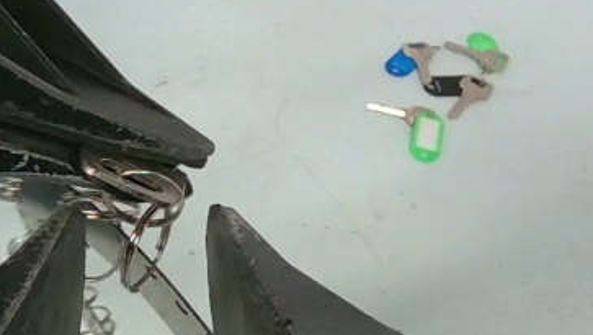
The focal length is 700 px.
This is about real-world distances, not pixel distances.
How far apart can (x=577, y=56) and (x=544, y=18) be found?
0.05m

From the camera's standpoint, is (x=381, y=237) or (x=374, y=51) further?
(x=374, y=51)

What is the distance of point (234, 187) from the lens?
0.53m

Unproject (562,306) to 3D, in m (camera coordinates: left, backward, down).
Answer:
(-0.164, -0.494, 0.088)

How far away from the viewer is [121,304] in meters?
0.45

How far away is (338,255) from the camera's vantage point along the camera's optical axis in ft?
1.64

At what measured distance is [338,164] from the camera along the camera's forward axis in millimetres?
551

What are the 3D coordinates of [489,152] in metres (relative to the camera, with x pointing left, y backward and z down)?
(-0.141, -0.574, -0.012)

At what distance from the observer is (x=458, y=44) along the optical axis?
2.142 feet

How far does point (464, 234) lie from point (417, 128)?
0.10 meters

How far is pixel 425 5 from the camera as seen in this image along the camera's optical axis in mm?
685

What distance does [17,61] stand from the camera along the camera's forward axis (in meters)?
0.15

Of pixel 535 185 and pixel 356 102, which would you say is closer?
pixel 535 185

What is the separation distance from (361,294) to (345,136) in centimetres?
13.9

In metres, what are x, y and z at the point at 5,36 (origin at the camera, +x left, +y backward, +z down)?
(0.069, -0.156, -0.031)

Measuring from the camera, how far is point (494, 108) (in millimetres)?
605

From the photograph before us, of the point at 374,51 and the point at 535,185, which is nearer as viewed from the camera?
the point at 535,185

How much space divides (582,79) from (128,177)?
0.55 meters

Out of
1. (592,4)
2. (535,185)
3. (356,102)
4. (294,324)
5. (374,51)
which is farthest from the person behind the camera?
(592,4)

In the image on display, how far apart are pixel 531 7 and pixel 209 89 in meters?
0.31

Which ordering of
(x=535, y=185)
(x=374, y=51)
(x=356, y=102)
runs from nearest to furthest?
(x=535, y=185), (x=356, y=102), (x=374, y=51)

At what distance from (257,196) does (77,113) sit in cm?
37.6

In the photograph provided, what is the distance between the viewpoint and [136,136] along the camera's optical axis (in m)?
0.16
